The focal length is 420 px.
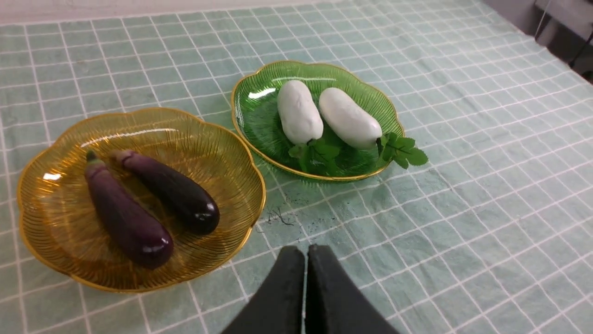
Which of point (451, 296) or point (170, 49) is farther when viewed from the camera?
point (170, 49)

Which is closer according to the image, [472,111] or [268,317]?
[268,317]

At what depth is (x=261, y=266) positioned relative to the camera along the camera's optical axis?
458 millimetres

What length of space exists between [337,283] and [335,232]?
1.372 ft

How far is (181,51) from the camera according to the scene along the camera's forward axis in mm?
695

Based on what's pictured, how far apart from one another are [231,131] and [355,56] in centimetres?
32.6

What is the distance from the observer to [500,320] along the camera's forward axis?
469 millimetres

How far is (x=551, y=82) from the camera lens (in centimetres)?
85.7

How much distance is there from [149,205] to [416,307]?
1.051 ft

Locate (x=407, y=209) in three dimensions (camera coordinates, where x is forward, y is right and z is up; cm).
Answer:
(55.4, 14.4, -5.0)

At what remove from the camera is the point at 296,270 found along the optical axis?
98mm

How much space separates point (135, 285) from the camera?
40.9cm

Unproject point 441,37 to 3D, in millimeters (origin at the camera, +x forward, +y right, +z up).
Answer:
(899, 305, 288)

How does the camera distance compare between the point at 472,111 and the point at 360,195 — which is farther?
the point at 472,111

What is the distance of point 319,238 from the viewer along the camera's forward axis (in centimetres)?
49.7

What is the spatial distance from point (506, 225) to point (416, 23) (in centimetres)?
53.2

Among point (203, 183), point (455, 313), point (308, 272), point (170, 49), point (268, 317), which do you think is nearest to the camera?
point (268, 317)

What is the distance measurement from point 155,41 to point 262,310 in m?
0.704

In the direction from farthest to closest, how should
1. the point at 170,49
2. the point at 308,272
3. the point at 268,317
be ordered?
1. the point at 170,49
2. the point at 308,272
3. the point at 268,317

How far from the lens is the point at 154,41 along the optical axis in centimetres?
69.9

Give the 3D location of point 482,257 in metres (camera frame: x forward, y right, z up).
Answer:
(0.525, 0.229, -0.106)

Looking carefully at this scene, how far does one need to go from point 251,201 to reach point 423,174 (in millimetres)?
264

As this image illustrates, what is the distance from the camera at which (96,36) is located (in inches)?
26.69
